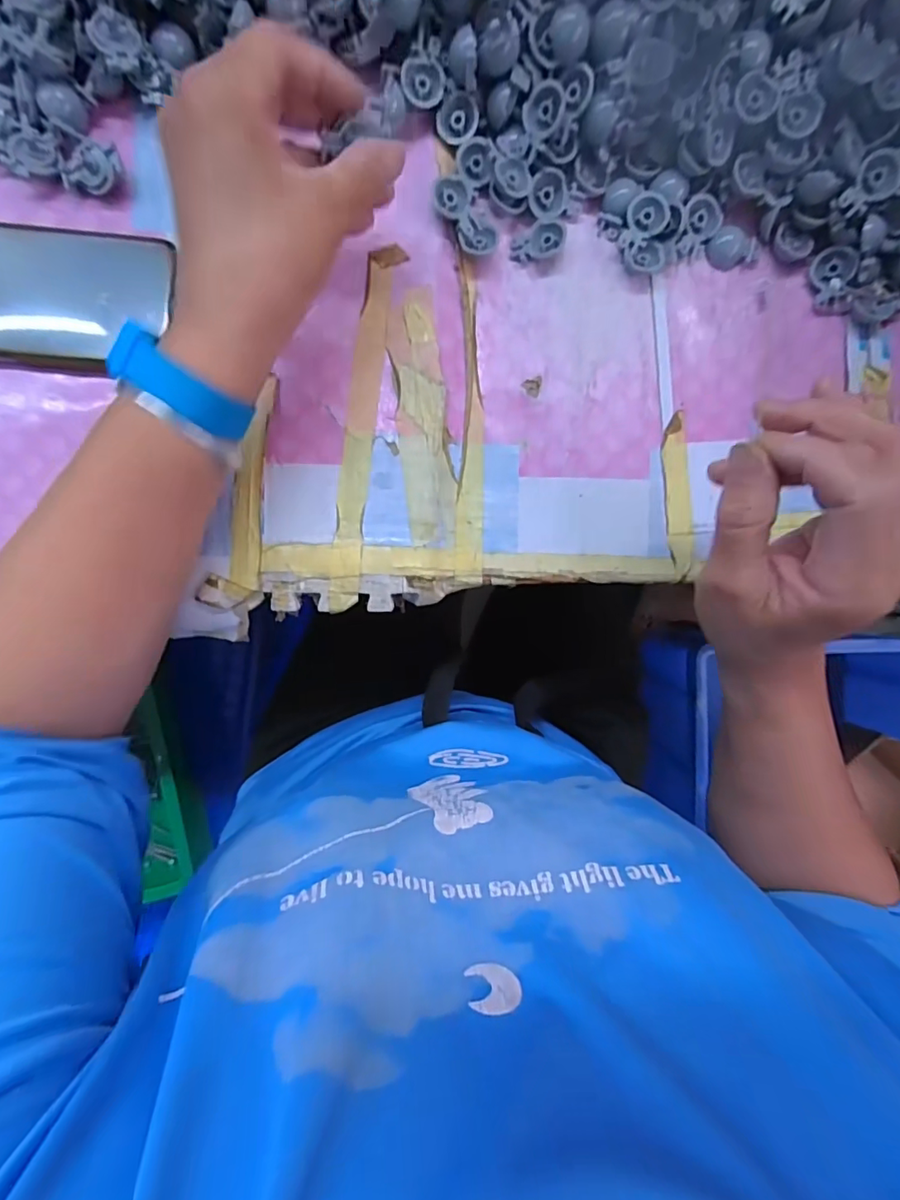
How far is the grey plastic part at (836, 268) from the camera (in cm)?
32.8
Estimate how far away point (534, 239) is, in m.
0.316
